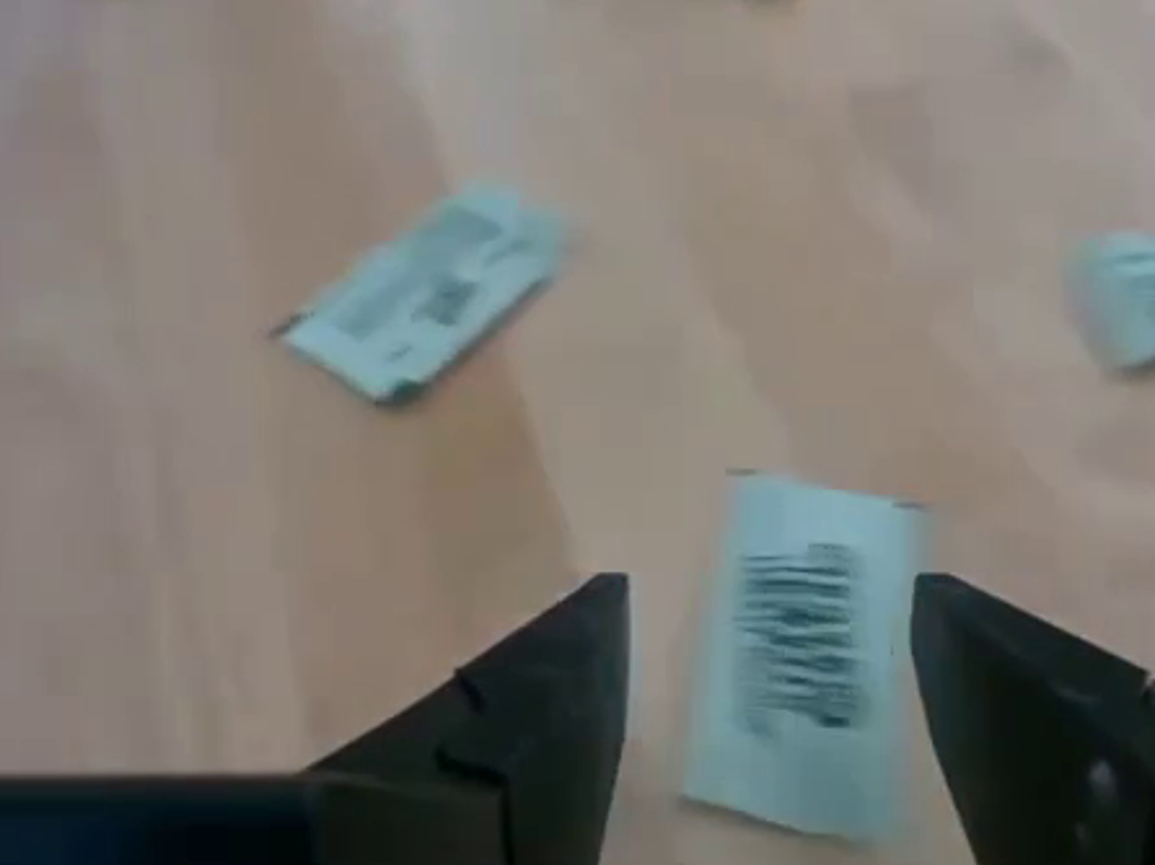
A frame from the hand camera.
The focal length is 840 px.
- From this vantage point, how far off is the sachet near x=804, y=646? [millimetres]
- 142 mm
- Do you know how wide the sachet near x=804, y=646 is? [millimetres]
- 34 mm
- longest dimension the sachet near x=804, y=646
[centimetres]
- 6.1 cm
